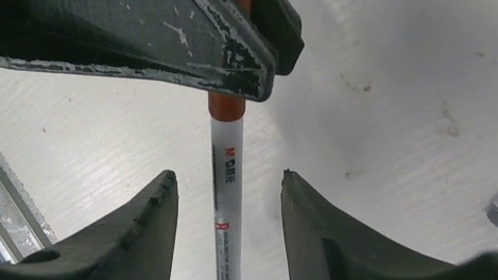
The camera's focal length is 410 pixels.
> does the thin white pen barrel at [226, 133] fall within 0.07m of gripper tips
yes
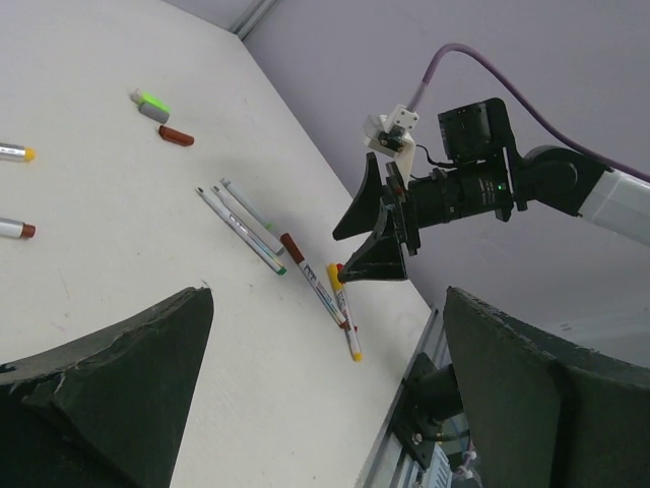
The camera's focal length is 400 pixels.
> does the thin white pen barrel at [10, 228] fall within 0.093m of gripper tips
no
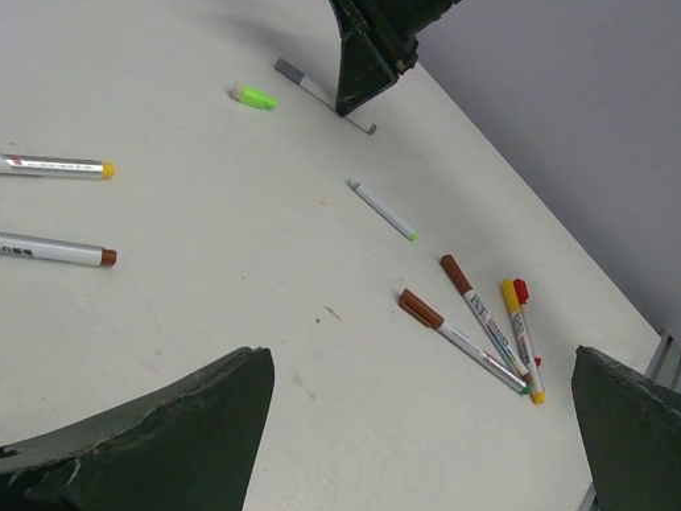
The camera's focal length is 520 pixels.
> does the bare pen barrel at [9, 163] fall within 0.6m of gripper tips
yes
